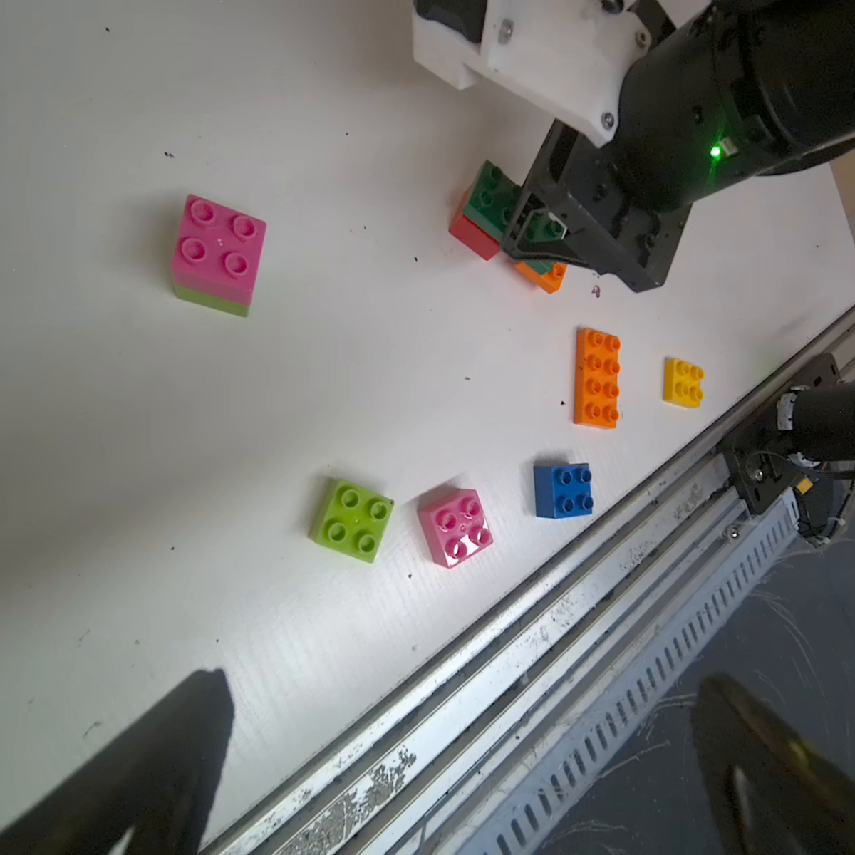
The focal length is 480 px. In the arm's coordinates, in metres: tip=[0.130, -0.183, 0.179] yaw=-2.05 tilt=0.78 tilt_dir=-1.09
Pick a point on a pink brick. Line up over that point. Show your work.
Pink brick: pixel (457, 529)
Going straight down, the gripper lands at: (297, 578)
Gap right in the image ≈ 0.081 m
Gap up in the image ≈ 0.020 m
Image right, in the arm's axes = (cos(yaw), sin(yaw)) = (cos(-2.05), sin(-2.05)) = (-0.461, -0.887)
Image up, in the arm's axes = (-sin(yaw), cos(yaw)) = (0.887, -0.461)
Move = gap right × image right + gap up × image up = 0.081 × (-0.461, -0.887) + 0.020 × (0.887, -0.461) = (-0.020, -0.081) m
Target = tip + move = (0.130, -0.183) + (-0.020, -0.081) = (0.110, -0.264) m
Length of the move = √((-0.020)² + (-0.081)²) = 0.083 m
Already lined up (within 0.02 m)? 0.083 ≥ 0.02, so no
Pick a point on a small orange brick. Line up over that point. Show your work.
Small orange brick: pixel (599, 348)
Going straight down, the gripper lands at: (297, 578)
Gap right in the image ≈ 0.196 m
Gap up in the image ≈ 0.133 m
Image right, in the arm's axes = (cos(yaw), sin(yaw)) = (cos(-2.05), sin(-2.05)) = (-0.461, -0.887)
Image up, in the arm's axes = (-sin(yaw), cos(yaw)) = (0.887, -0.461)
Move = gap right × image right + gap up × image up = 0.196 × (-0.461, -0.887) + 0.133 × (0.887, -0.461) = (0.028, -0.235) m
Target = tip + move = (0.130, -0.183) + (0.028, -0.235) = (0.158, -0.418) m
Length of the move = √(0.028² + (-0.235)²) = 0.237 m
Already lined up (within 0.02 m)? 0.237 ≥ 0.02, so no
